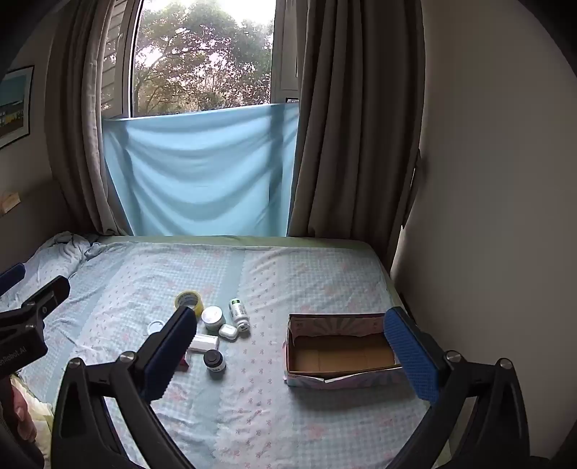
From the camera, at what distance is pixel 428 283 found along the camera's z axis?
0.81 m

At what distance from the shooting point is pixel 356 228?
43.01 inches

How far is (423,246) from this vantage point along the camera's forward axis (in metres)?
0.87

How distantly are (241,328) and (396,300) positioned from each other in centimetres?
56.3

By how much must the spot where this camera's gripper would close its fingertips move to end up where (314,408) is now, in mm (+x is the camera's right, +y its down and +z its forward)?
(60, 363, 302)

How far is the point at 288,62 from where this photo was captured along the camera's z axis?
0.81 meters

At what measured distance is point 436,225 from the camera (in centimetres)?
77.8

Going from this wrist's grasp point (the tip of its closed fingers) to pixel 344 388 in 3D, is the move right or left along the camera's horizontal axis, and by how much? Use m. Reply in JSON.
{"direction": "right", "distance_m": 0.140}

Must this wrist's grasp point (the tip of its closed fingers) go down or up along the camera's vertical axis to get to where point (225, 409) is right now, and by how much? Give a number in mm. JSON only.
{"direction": "down", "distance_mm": 369}

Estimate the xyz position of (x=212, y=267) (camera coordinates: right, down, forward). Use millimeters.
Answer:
(-313, 91, 857)

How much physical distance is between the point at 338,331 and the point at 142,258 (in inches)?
34.72

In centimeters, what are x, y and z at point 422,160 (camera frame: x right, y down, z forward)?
(62.9, -39.9, 85.8)

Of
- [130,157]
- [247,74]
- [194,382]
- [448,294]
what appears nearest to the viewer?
[194,382]

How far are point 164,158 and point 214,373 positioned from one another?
1.10 metres

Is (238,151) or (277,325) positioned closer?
(277,325)

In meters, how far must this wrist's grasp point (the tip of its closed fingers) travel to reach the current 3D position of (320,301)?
0.63

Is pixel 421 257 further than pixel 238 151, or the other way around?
pixel 238 151

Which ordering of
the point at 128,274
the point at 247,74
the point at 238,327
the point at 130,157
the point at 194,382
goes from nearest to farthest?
1. the point at 194,382
2. the point at 238,327
3. the point at 128,274
4. the point at 247,74
5. the point at 130,157

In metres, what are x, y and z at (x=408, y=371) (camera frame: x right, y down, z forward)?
(0.059, 0.063, 0.085)

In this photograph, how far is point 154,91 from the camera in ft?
2.78

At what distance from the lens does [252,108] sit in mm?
937

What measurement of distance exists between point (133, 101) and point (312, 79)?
104.1cm

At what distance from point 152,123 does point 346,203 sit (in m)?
1.14

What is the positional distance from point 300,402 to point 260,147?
3.552 feet

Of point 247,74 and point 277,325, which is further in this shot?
point 247,74

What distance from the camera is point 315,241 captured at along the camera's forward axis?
104.4 centimetres

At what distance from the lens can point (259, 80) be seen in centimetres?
88.7
